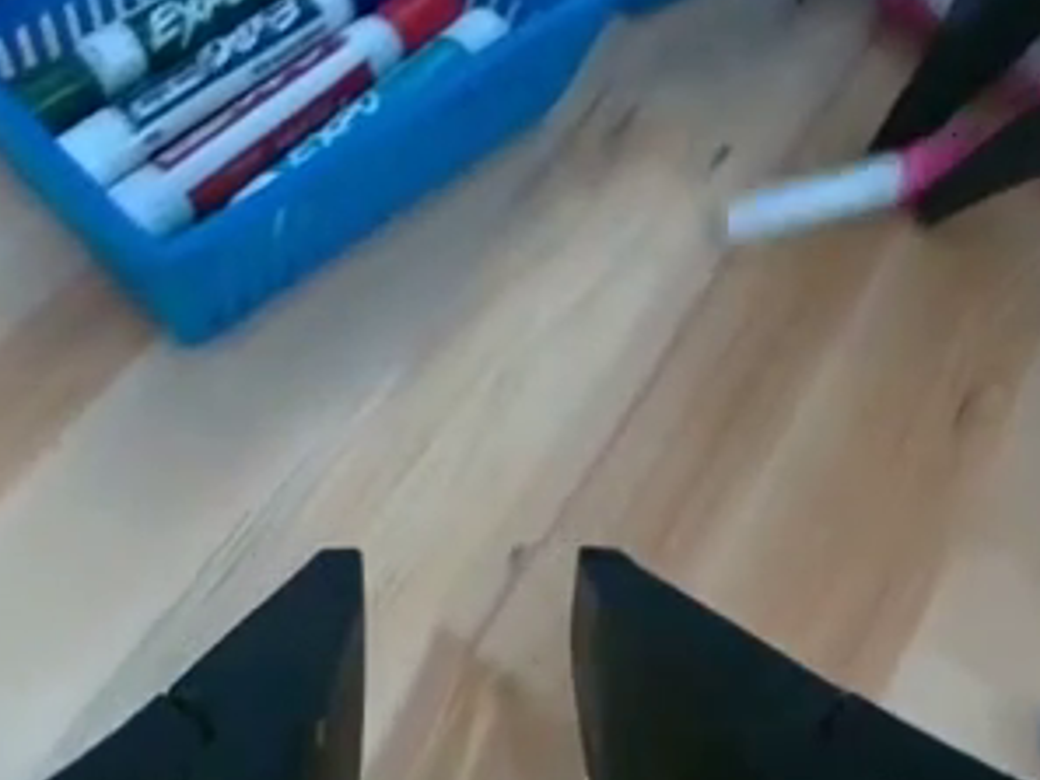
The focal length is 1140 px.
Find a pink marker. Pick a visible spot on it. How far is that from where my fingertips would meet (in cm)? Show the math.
Where the fingertips would meet: at (476, 607), depth ≈ 11.0 cm
Pink marker: at (873, 187), depth ≈ 29.9 cm
Forward = object depth - fingertip depth = 29.9 - 11.0 = 18.9 cm
Right of the fingertips ≈ 12.3 cm
Down from the fingertips ≈ -7.8 cm
Total distance = sqrt(forward^2 + right^2 + down^2) = sqrt(18.9^2 + 12.3^2 + (-7.8)^2) = 23.9 cm
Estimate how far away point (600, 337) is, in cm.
27.6
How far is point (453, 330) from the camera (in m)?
0.273
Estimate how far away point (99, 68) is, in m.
0.280
